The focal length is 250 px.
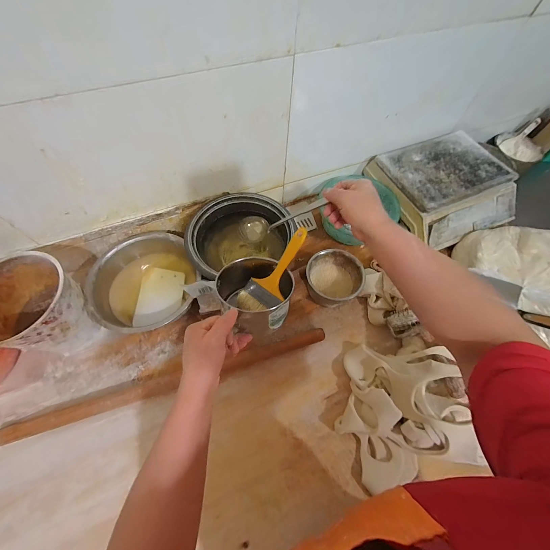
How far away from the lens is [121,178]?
0.507m

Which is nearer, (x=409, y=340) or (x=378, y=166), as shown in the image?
(x=409, y=340)

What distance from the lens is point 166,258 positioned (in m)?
0.633

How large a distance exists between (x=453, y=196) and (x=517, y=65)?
1.707ft

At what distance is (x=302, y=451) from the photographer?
490 millimetres

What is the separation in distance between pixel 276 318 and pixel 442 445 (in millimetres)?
358

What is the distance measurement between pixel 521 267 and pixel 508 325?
0.436 meters

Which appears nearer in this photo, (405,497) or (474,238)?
(405,497)

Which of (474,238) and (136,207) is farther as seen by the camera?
(474,238)

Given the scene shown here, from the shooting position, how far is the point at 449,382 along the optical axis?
17.43 inches

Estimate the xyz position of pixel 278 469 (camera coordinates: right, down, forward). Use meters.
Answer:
(0.007, 0.369, 0.478)

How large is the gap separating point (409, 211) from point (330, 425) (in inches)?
22.15

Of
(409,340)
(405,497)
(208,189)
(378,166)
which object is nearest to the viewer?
(405,497)

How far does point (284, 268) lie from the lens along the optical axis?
46.8 cm

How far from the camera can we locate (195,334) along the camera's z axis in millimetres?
349

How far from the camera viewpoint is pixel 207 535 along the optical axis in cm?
43.3

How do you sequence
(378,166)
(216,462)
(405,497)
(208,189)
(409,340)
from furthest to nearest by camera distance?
(378,166)
(208,189)
(409,340)
(216,462)
(405,497)

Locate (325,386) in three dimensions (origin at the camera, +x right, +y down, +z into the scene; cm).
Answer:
(11.0, 24.3, 54.6)

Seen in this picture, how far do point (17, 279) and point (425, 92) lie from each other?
0.994 meters

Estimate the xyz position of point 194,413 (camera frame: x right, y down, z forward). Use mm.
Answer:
(-99, 172, 312)

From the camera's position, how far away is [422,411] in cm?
44.8

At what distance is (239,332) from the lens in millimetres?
433

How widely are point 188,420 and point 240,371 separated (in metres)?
0.239
